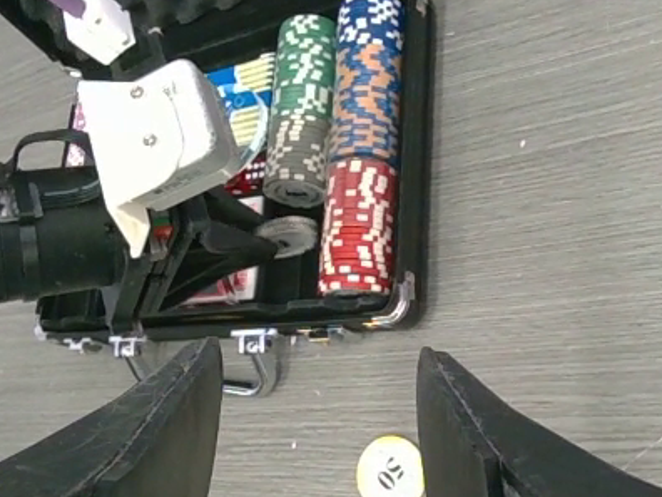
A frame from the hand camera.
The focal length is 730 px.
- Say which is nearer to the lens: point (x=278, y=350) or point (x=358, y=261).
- Point (x=358, y=261) is closer.
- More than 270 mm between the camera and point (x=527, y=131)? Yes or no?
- Yes
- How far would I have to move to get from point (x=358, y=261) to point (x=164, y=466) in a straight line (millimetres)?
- I'd say 278 mm.
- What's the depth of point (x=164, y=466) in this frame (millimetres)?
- Roughly 98 mm.
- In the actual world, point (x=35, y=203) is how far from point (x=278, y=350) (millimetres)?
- About 185 mm.
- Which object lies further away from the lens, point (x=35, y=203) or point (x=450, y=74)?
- Point (x=450, y=74).
